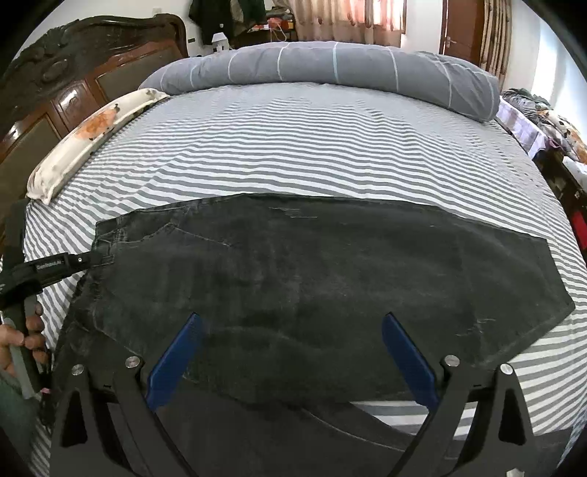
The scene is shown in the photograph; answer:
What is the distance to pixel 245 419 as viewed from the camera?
0.455ft

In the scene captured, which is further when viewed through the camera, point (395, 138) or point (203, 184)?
point (395, 138)

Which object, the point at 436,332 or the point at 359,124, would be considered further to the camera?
the point at 359,124

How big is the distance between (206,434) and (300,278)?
0.165 meters

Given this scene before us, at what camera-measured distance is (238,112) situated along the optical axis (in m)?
0.459

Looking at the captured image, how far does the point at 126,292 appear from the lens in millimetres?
199

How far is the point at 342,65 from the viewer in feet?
1.765

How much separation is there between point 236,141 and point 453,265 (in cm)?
38.5

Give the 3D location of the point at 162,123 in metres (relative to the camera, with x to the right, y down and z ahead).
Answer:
(-0.367, -0.352, 0.491)

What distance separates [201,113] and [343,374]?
627 millimetres

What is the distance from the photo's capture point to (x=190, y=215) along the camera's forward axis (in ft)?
0.852

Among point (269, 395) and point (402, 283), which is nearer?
point (269, 395)

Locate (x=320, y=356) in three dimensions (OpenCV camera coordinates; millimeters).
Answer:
(22, 83, 159)

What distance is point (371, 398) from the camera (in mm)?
139

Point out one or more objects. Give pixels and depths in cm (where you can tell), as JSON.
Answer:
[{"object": "floral pillow", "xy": [91, 135]}, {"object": "rolled grey duvet", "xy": [330, 66], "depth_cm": 54.9}]

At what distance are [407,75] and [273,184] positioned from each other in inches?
25.25

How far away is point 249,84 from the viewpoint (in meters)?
0.642

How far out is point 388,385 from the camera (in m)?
0.142
